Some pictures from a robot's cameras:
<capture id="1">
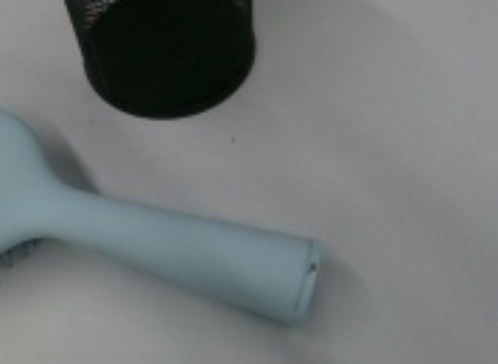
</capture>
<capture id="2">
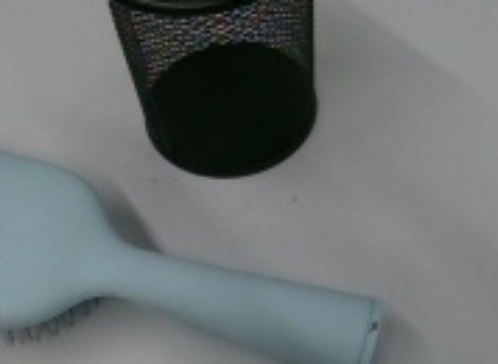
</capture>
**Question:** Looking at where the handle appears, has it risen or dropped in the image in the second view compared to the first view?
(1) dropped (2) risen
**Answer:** 1

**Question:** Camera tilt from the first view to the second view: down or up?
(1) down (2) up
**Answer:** 2

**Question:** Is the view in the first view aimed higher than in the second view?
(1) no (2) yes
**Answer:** 1

